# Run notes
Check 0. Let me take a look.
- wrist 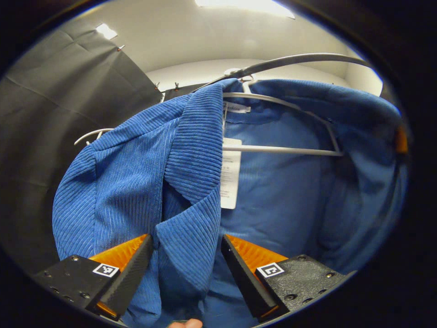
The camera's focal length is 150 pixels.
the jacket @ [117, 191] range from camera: 0.105 meters
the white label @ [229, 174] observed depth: 0.166 meters
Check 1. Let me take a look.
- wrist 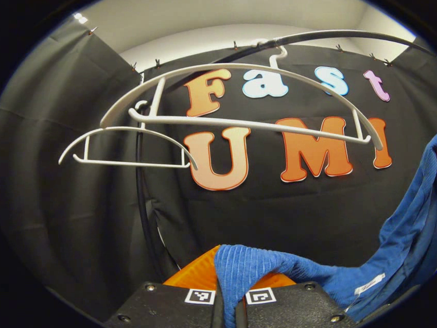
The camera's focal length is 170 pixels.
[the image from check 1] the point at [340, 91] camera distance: 0.595 meters
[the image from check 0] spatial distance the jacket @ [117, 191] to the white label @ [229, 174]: 0.121 meters
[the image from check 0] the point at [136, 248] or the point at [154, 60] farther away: the point at [154, 60]
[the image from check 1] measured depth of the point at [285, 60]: 0.689 meters
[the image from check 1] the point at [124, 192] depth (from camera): 0.683 meters
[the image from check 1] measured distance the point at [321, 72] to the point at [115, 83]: 1.132 meters
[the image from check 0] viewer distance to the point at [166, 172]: 0.121 meters
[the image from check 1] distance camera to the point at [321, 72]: 0.626 meters
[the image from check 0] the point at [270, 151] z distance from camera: 0.159 meters
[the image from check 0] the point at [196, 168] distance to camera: 0.124 meters
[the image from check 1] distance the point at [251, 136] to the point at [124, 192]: 0.670 meters
